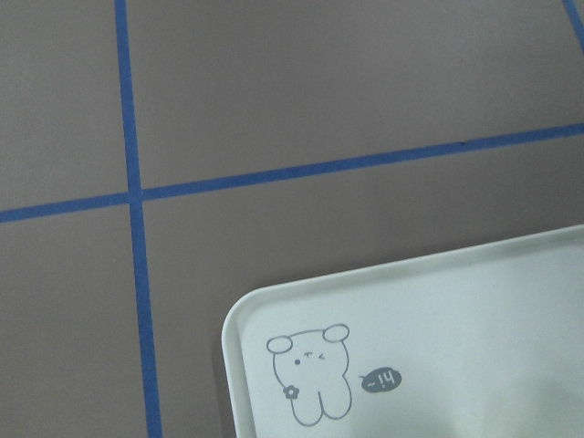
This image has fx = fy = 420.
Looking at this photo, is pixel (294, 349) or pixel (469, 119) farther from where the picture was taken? Pixel (469, 119) is further.
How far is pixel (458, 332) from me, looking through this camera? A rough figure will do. It's about 31 cm away.
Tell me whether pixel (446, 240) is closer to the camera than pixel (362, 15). Yes
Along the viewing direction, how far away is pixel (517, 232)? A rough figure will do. It's 33 cm away.
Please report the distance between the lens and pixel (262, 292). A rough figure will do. The camera is 30 cm from pixel (262, 292).
